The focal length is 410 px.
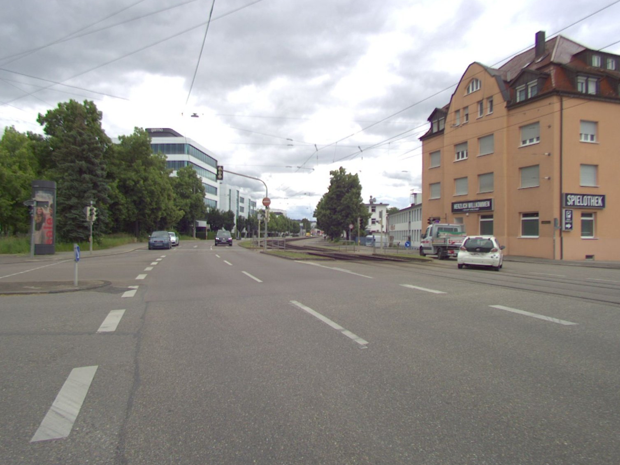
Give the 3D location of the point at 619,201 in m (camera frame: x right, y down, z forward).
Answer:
(23.30, -2.33, 33.07)

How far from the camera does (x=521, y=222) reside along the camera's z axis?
1323 inches

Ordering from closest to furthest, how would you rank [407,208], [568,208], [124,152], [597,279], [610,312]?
[610,312], [597,279], [568,208], [124,152], [407,208]

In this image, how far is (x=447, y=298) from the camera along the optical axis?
308 inches

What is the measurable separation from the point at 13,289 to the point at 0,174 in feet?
152

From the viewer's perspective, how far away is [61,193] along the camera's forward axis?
103ft

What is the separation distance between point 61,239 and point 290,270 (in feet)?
91.4

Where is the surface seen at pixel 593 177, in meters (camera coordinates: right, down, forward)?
(21.03, -4.02, 32.42)

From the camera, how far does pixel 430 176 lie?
4334 cm

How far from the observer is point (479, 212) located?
37.1 m

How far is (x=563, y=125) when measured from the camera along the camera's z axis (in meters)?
31.1

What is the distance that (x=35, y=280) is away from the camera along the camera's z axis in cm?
1132

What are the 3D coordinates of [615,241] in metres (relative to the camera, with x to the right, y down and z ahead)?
(22.78, 0.63, 32.80)

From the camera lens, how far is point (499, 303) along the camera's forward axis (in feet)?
24.1

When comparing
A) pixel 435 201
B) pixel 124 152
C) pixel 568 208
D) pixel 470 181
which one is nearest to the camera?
pixel 568 208

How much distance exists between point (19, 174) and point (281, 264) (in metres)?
47.2

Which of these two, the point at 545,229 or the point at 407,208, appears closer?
the point at 545,229

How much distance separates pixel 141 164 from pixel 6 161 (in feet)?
63.3

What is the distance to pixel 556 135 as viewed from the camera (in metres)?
30.8

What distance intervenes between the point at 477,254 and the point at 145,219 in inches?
1894

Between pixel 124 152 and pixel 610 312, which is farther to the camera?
pixel 124 152

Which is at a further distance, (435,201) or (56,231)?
(435,201)

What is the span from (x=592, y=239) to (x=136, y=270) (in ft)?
106
